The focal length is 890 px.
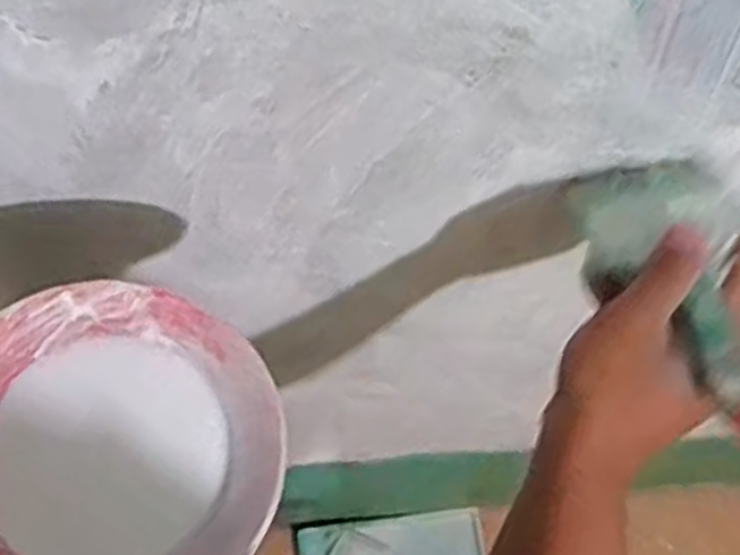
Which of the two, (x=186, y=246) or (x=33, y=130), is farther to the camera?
(x=186, y=246)

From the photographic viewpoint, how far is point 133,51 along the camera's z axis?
1.132ft

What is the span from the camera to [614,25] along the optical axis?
1.170 ft

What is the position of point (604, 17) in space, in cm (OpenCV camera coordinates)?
(9.1, -10.1, 35.2)

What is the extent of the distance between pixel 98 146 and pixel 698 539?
5.874ft

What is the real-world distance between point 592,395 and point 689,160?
15.3 centimetres

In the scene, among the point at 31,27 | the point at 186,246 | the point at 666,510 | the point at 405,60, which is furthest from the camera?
the point at 666,510

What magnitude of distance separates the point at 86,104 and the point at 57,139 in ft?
0.106

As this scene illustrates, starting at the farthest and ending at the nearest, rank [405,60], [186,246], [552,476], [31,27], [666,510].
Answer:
1. [666,510]
2. [186,246]
3. [552,476]
4. [405,60]
5. [31,27]

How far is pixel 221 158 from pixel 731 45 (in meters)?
0.230

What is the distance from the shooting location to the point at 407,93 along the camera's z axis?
1.266 ft

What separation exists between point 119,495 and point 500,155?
23.9 cm

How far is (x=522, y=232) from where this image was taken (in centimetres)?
52.4

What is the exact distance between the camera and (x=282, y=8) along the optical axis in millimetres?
329

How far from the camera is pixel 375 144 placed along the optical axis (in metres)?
0.424

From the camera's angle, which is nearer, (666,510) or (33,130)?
(33,130)

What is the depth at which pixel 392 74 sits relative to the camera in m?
0.370

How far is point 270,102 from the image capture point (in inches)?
15.17

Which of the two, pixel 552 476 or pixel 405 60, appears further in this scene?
pixel 552 476

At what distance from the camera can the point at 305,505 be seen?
179.8 centimetres

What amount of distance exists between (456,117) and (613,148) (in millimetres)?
94

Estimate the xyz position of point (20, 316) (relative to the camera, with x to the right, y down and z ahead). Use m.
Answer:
(-0.151, 0.017, 0.385)

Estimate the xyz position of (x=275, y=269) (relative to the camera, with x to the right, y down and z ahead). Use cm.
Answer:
(-5.9, -0.5, 55.9)
